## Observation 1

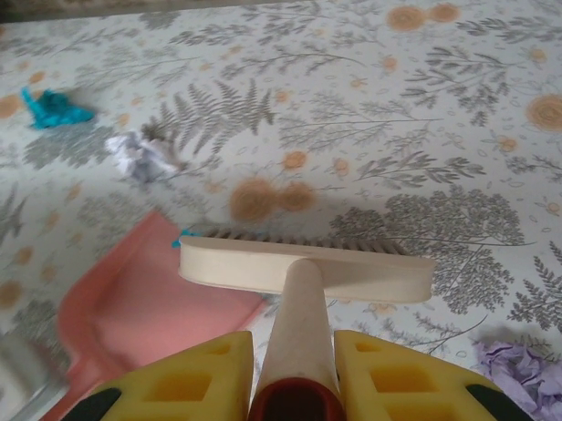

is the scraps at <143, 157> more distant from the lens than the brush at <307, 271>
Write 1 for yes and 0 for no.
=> 1
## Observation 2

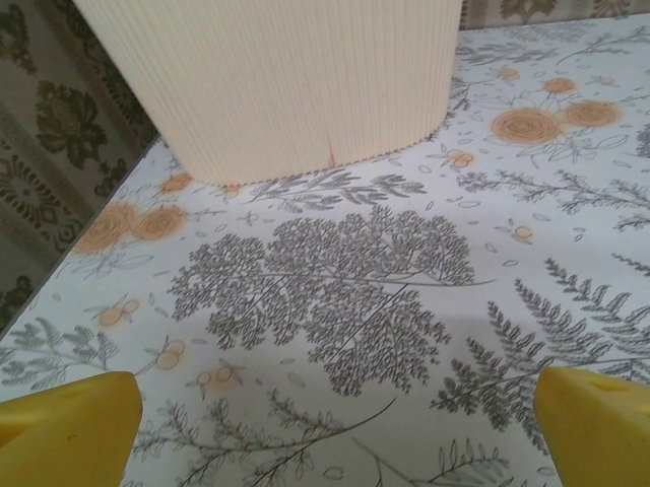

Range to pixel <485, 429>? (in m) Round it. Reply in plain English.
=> Looks like 0.14 m.
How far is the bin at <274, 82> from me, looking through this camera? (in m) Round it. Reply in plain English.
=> Around 0.21 m.
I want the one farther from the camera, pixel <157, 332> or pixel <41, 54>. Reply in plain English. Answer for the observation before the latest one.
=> My answer is pixel <41, 54>.
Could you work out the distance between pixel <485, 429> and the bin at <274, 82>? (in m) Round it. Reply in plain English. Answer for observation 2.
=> Approximately 0.18 m.
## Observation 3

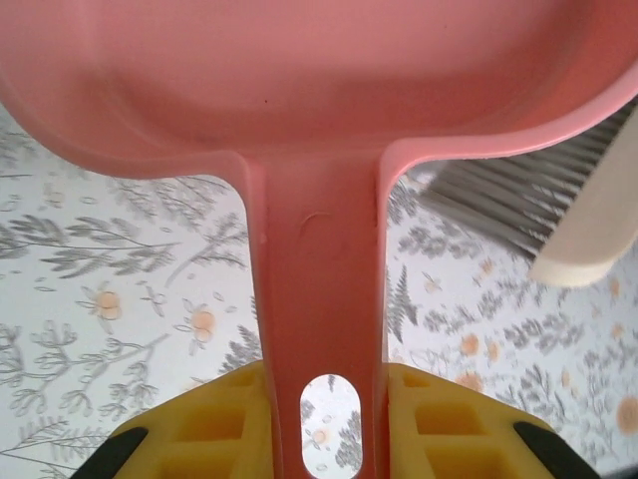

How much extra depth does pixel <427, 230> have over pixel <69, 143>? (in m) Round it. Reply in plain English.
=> That's about 0.25 m.
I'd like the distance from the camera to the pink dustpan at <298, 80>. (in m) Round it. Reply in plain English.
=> 0.10 m.
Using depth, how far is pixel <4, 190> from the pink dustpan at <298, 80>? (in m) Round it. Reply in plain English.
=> Close to 0.21 m.
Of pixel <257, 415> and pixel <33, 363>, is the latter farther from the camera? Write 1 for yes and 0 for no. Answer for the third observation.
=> 1
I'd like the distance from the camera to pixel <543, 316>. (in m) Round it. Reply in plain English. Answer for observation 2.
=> That's 0.17 m.
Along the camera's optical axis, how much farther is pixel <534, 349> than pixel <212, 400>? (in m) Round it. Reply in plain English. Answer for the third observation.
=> by 0.29 m
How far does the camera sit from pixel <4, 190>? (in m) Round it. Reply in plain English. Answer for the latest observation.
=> Depth: 0.22 m.
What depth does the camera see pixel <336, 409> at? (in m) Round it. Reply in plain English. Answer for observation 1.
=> Approximately 0.07 m.
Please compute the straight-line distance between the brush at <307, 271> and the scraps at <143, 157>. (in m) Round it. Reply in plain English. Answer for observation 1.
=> Somewhere around 0.24 m.
